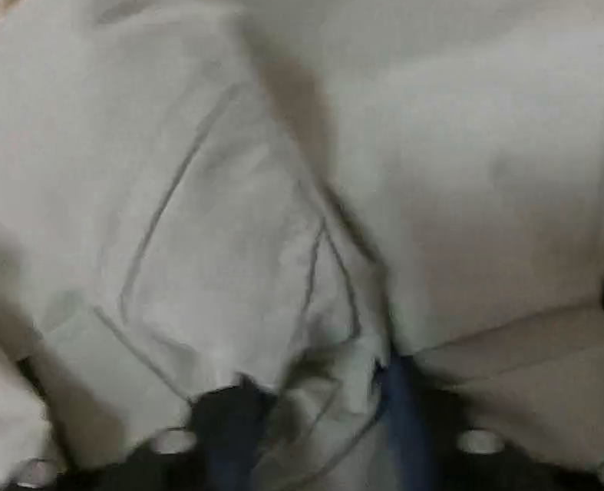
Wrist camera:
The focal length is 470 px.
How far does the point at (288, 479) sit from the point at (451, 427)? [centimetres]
3.6cm
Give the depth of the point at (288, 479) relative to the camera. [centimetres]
9.1cm
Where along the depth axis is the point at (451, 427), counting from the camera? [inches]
3.1in
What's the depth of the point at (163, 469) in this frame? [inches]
2.7in
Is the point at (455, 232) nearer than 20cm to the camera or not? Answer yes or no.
yes
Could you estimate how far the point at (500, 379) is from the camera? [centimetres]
9.5cm
